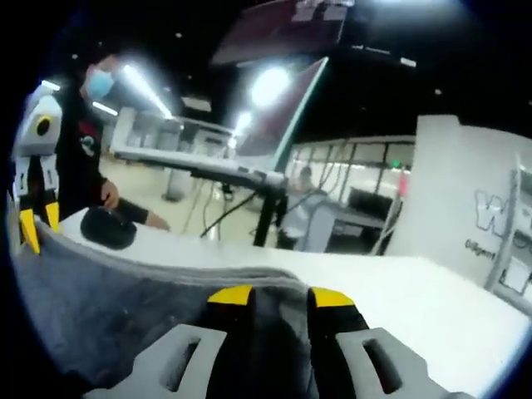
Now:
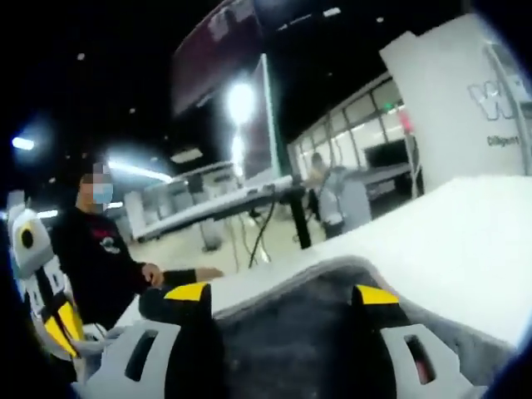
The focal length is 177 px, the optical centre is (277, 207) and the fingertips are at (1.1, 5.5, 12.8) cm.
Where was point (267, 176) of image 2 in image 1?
[260, 163]
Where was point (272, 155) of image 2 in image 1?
[278, 148]
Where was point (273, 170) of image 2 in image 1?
[270, 161]
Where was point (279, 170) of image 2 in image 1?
[276, 165]
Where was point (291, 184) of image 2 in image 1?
[280, 182]
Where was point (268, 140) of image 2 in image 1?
[282, 132]
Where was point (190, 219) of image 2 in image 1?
[171, 161]
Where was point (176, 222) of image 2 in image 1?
[157, 157]
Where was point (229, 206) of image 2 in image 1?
[215, 170]
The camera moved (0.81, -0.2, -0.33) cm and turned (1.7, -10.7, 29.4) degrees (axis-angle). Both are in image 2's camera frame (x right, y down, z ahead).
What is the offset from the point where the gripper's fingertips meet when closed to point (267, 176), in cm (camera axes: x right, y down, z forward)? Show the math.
Same point in image 1: (260, 163)
Lens distortion: small
Corrected for the turn = (260, 163) rotated by (-1.7, 10.7, -29.4) degrees = (274, 174)
Disparity in x = 274 − 267 = 7 px, too small to triangulate
Depth by eye ≈ 30.5 cm
Right of the camera = (x − centre x) × depth ÷ focal length = (267 − 277) × 30.5 ÷ 177 = -1.7 cm
Down from the camera = (y − centre y) × depth ÷ focal length = (176 − 207) × 30.5 ÷ 177 = -5.3 cm
Offset = (right, down, depth) − fingertips = (-1.7, -5.3, 30.5) − (1.1, 5.5, 12.8) = (-2.8, -10.8, 17.7) cm
Between the fingers? no
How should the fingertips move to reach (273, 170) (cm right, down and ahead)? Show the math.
Same point in image 1: (270, 161)
Lens distortion: small
Corrected for the turn = (270, 161) rotated by (-1.7, 10.7, -29.4) degrees = (281, 167)
Disparity in x = 281 − 273 = 8 px, too small to triangulate
Depth by eye ≈ 27.7 cm
Right of the camera = (x − centre x) × depth ÷ focal length = (273 − 277) × 27.7 ÷ 177 = -0.6 cm
Down from the camera = (y − centre y) × depth ÷ focal length = (170 − 207) × 27.7 ÷ 177 = -5.8 cm
Offset = (right, down, depth) − fingertips = (-0.6, -5.8, 27.7) − (1.1, 5.5, 12.8) = (-1.7, -11.3, 14.9) cm
Between the fingers? no
